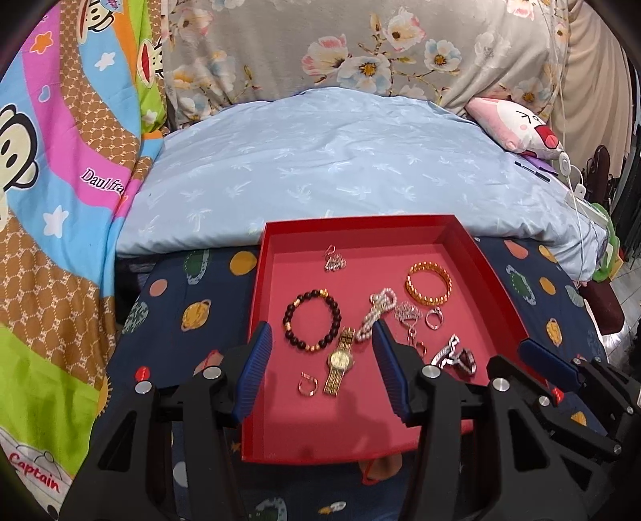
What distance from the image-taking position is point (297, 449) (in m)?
0.151

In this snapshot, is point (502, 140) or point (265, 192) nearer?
point (265, 192)

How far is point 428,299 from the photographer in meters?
0.242

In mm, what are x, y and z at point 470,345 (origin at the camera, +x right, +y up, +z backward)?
(153, -86, -207)

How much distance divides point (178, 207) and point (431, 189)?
401 millimetres

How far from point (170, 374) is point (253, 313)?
11.8 cm

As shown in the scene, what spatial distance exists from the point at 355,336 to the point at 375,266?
0.098 m

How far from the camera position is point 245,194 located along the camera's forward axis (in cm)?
34.7

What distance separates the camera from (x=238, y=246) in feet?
0.997

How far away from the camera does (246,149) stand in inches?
19.07

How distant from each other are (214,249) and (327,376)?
0.219 metres

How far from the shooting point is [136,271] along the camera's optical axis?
37.0cm

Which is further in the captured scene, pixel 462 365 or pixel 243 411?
pixel 462 365

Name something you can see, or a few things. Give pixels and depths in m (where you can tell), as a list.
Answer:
- red tray (277,241): 0.291 m
- light blue pillow (341,160): 0.425 m
- pink plush (517,124)
- gold watch (341,359): 0.202 m
- rose-gold ring (307,384)
- gold bangle (429,283)

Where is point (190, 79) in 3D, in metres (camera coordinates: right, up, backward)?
(-0.525, 0.730, -0.687)

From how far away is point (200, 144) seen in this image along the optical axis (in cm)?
54.3

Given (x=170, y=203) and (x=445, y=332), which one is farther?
(x=170, y=203)

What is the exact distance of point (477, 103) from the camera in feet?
2.305
